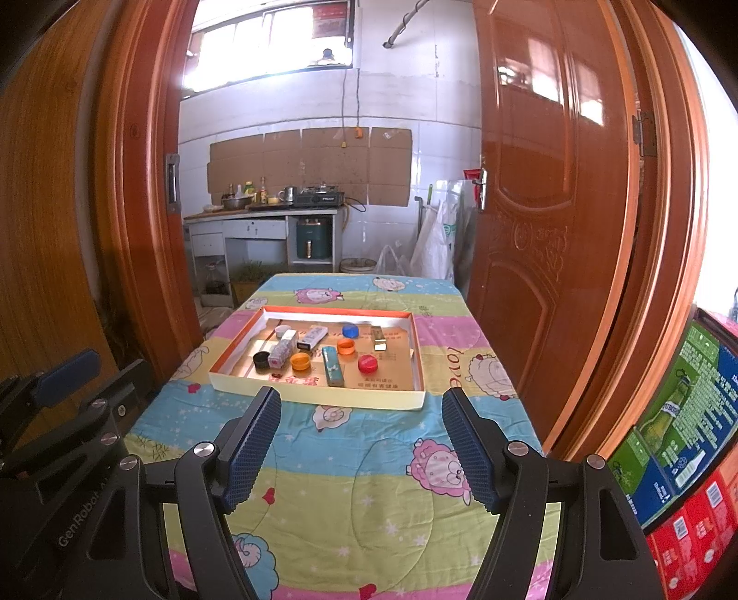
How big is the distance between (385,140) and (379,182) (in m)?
0.358

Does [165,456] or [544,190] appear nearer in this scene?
[165,456]

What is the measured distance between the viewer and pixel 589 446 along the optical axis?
0.470 m

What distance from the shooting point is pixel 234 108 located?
182.5 centimetres

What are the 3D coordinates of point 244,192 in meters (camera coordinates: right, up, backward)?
(-1.030, 1.065, -2.135)

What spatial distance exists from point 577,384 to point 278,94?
2.680 meters

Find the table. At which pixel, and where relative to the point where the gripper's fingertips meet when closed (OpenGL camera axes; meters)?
(360, 466), offset (-0.005, -0.123, -0.143)

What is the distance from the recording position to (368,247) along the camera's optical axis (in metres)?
2.267

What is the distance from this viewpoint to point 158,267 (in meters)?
0.353

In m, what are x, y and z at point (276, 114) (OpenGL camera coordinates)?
(-0.735, 1.688, -1.864)

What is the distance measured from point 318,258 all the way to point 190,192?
1.536 metres

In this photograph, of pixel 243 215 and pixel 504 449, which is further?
pixel 243 215

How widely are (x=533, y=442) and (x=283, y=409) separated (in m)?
0.325

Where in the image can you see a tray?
[413, 352]

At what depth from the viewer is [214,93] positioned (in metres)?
1.738

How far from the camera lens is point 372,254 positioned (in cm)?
229.0

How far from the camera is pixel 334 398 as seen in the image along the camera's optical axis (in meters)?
0.348

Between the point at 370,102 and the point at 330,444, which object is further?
the point at 370,102

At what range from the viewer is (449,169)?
2019 millimetres
